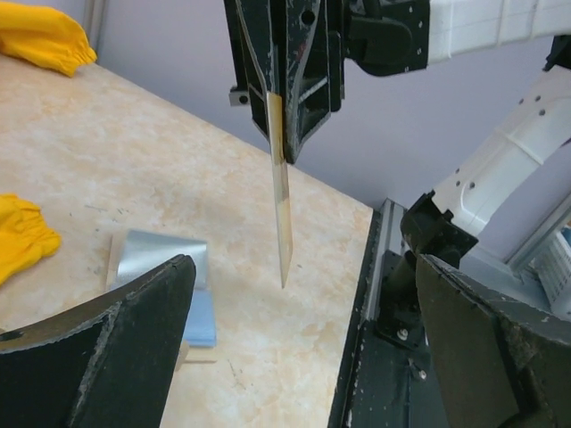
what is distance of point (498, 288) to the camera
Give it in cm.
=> Seen from the camera, point (498, 288) lies at a depth of 68.9 cm.
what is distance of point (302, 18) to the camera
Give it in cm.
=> Seen from the camera, point (302, 18) lies at a depth of 21.2 cm.
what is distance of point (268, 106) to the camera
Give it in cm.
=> Seen from the camera, point (268, 106) lies at a depth of 20.1 cm.
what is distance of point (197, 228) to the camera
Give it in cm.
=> Seen from the camera, point (197, 228) lies at a depth of 50.4 cm.
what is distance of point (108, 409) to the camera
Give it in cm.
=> Seen from the camera, point (108, 409) lies at a depth of 8.7 cm.
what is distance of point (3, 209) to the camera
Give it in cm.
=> Seen from the camera, point (3, 209) lies at a depth of 34.7 cm.
